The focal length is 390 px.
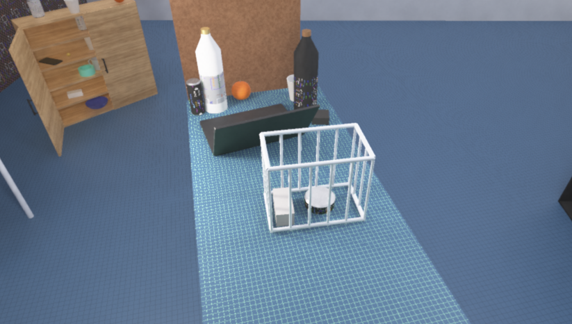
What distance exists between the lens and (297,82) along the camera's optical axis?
1.407 m

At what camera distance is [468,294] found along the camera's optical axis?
1.798m

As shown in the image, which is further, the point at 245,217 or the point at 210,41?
the point at 210,41

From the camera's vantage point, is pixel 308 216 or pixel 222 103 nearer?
pixel 308 216

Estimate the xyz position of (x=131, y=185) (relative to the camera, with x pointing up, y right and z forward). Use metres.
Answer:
(-0.144, -0.951, 2.424)

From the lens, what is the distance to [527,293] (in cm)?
179.6

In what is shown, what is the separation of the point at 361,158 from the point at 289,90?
0.704 m

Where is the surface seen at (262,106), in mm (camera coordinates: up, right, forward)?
(220, -93, 1548)

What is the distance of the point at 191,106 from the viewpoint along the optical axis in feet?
4.847

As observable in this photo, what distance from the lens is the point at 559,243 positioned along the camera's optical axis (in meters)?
2.023

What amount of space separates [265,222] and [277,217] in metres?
0.048

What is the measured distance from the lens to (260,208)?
110.6cm

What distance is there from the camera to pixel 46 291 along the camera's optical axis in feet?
6.046

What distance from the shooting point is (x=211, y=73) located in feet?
4.617

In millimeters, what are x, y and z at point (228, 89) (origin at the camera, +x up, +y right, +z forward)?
(364, -289, 1974)

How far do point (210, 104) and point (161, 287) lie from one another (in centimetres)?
93.6

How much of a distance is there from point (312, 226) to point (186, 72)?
1159 millimetres

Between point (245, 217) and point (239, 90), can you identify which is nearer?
point (245, 217)

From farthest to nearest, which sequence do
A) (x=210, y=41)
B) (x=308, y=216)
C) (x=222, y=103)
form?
(x=222, y=103) > (x=210, y=41) > (x=308, y=216)

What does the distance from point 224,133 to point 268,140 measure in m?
0.213

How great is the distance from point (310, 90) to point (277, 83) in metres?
0.632

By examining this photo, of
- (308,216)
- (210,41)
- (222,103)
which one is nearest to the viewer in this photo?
(308,216)

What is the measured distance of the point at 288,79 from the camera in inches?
60.91
